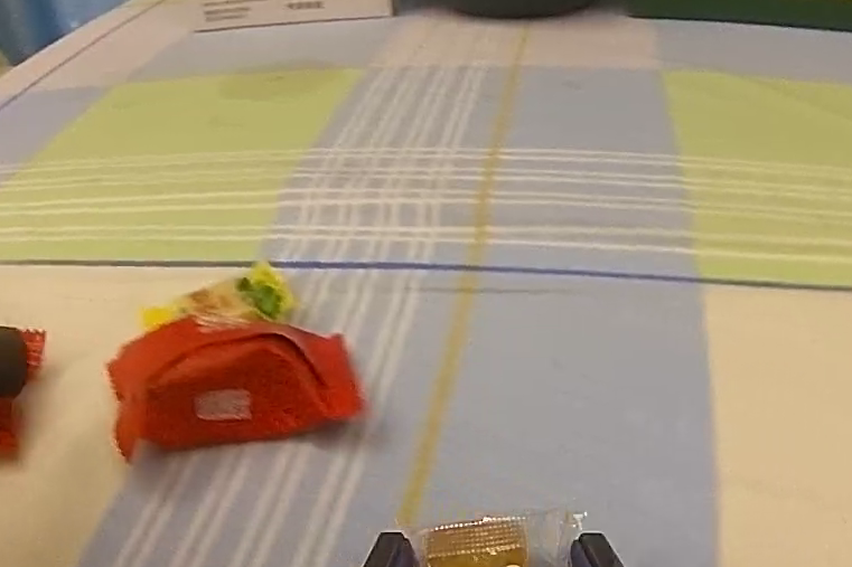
Is the red snack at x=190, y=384 less than 5 cm in width? Yes or no? Yes.
hey, quick one: which side does the red snack need to scoot toward to be centred horizontally in the picture? Right.
